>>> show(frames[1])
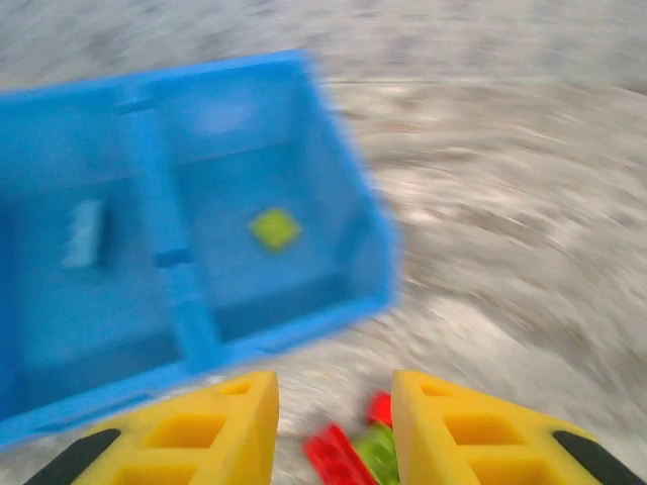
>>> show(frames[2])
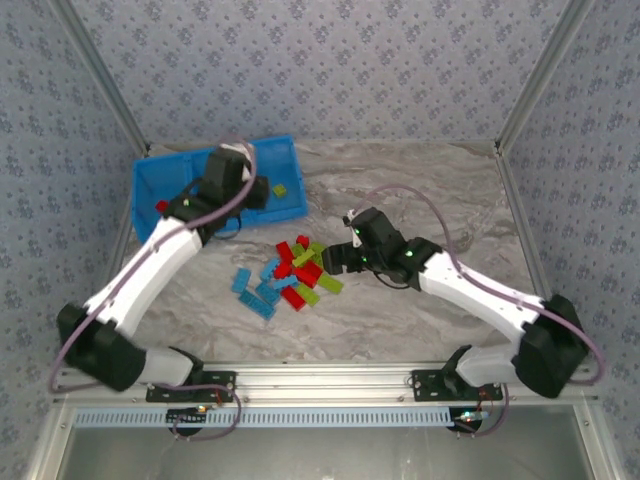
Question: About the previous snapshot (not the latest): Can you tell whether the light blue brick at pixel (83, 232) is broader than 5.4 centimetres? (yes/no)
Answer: no

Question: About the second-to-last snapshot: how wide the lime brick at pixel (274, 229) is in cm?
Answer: about 3.9 centimetres

